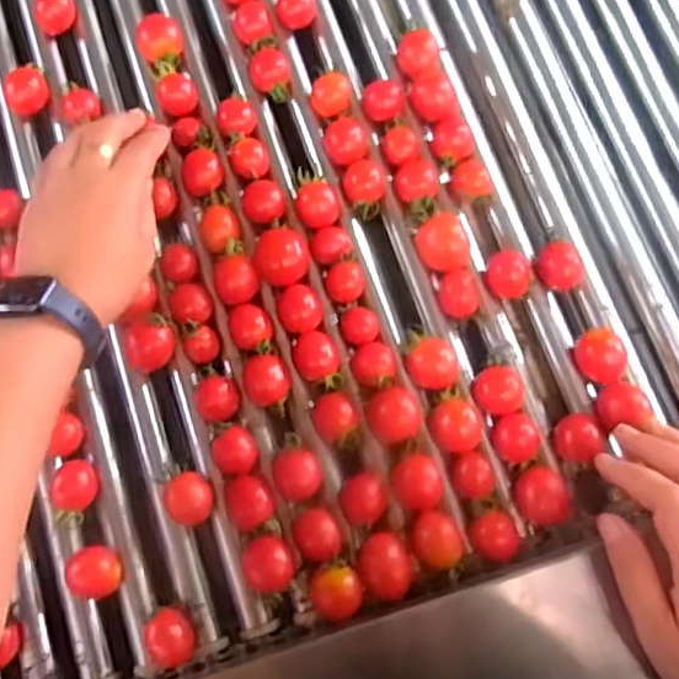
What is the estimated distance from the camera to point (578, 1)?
1.709 feet

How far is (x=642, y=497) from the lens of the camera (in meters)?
0.386

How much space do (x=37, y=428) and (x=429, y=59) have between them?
0.326m

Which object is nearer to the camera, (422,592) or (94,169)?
(94,169)

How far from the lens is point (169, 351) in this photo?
45.5 cm

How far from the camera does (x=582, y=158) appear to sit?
1.654ft

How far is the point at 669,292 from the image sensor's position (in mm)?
482

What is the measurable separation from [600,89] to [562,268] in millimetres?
137

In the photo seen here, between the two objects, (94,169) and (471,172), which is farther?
(471,172)

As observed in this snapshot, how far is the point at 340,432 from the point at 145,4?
330 mm

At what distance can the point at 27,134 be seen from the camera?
501mm

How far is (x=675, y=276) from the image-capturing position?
0.484 metres

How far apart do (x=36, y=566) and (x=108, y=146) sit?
0.248 metres

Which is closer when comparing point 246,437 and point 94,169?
point 94,169

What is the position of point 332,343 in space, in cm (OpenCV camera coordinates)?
(-0.5, 0.2, 46.9)

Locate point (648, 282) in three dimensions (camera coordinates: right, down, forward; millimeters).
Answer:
(186, -36, 481)

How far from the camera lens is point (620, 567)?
1.297 ft

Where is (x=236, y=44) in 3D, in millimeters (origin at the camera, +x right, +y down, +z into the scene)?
(-71, -201, 508)

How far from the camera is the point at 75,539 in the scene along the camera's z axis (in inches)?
17.72

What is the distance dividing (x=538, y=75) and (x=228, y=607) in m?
0.389

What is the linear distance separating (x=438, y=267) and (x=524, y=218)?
67 mm
